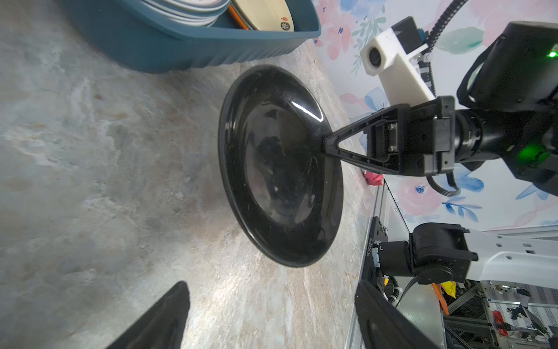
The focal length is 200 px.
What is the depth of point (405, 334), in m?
0.065
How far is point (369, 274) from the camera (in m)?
0.369
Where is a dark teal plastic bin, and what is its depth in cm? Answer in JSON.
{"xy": [155, 45], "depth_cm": 13.3}
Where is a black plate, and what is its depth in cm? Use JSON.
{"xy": [282, 179], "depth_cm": 17.0}
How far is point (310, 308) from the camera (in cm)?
24.6
